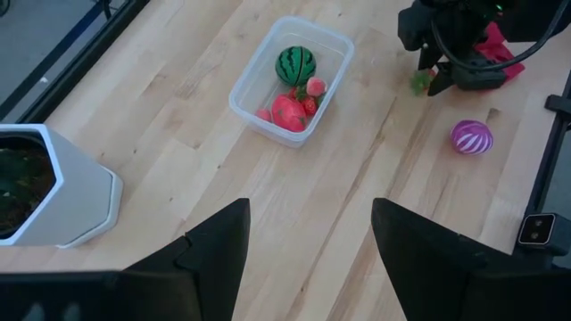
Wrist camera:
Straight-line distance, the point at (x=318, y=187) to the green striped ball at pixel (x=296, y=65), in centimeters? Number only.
18.1
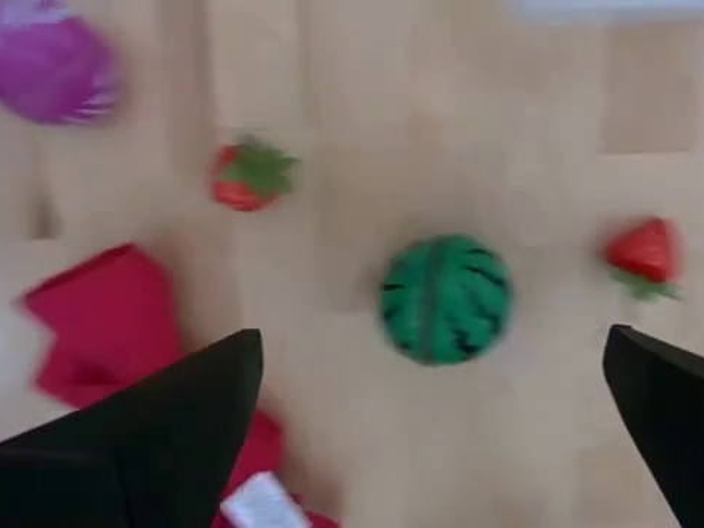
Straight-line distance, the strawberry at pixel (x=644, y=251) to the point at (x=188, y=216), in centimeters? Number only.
22.7
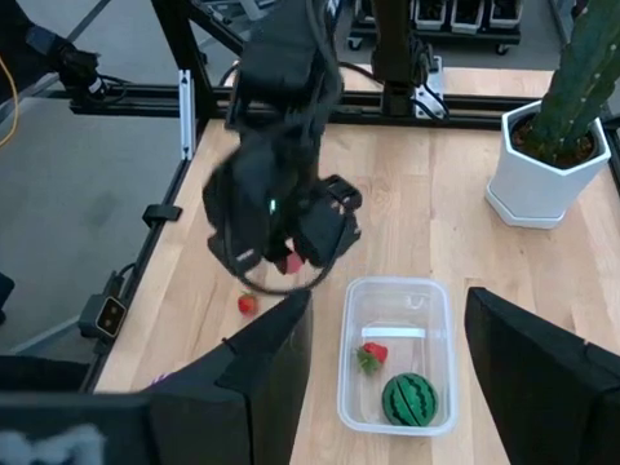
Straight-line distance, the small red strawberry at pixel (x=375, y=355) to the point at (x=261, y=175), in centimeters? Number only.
28.3
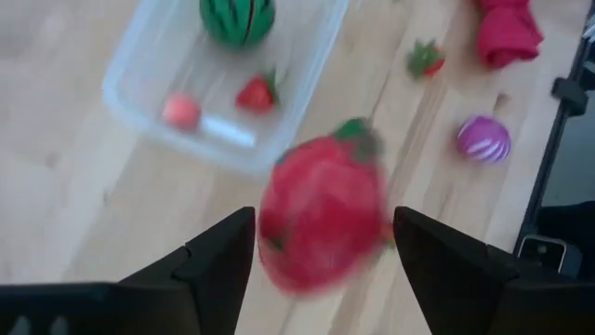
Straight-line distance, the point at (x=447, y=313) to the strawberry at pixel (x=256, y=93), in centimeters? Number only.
22.2
